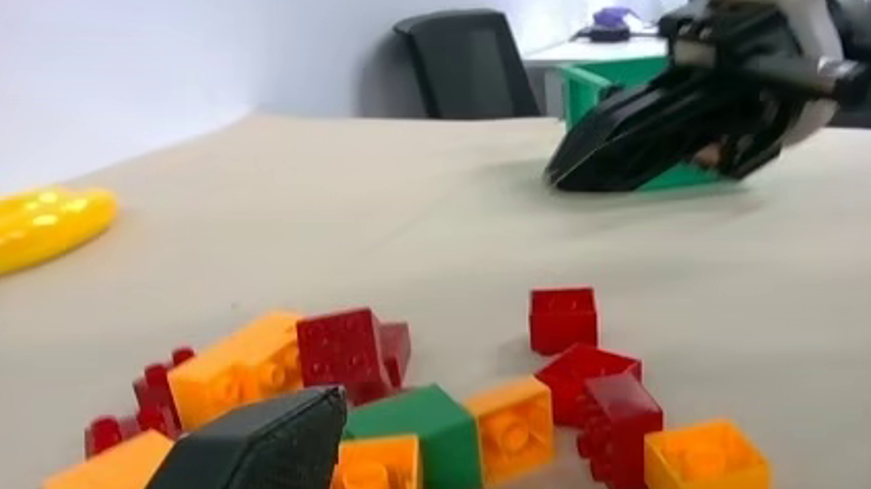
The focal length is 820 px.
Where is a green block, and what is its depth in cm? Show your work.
Position in the image: (426, 411)
Edge pixels: (378, 402), (481, 478)
Size in pixels = √((481 − 378)² + (478 − 402)²) = 128 px
Actual size ≈ 4.3 cm
Depth = focal length × actual size ÷ size in pixels = 820 × 4.3 ÷ 128 = 27.5 cm
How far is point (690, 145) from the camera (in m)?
0.34
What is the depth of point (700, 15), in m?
0.32
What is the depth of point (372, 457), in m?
0.24
